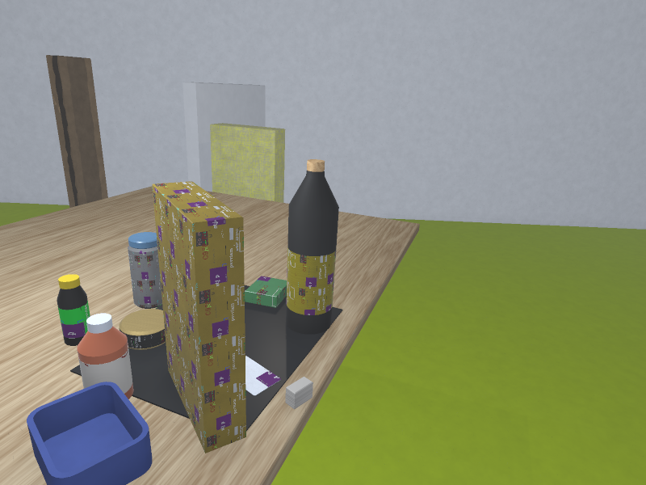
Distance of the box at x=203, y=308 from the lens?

46.1 centimetres

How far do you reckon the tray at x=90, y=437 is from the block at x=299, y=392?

27.0 centimetres

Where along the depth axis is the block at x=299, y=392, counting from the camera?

60.5 centimetres

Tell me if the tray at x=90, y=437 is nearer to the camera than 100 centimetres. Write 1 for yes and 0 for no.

1

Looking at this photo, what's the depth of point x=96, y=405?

56.7 centimetres

